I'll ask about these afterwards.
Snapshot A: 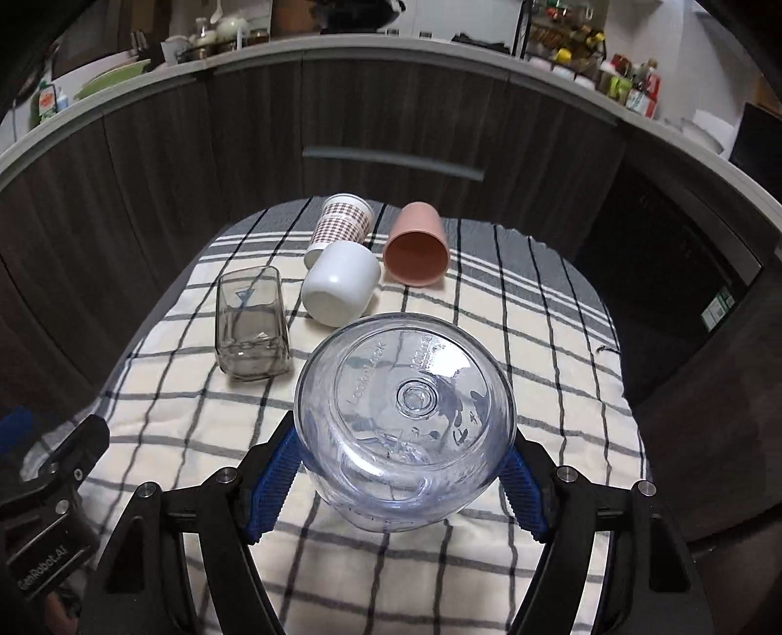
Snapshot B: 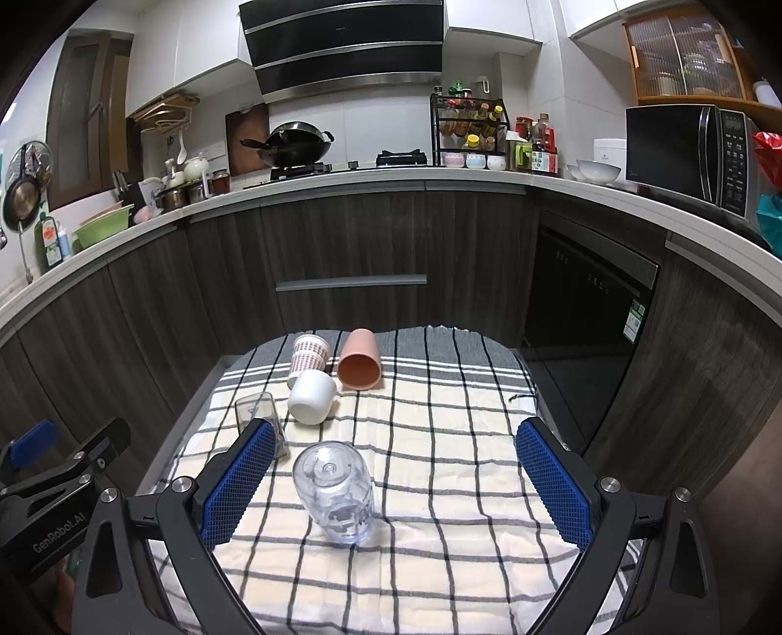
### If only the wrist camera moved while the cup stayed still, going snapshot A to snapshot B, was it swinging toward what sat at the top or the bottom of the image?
The top.

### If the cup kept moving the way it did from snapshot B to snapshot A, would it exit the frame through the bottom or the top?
The top.

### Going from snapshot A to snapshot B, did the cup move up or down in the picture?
Down.

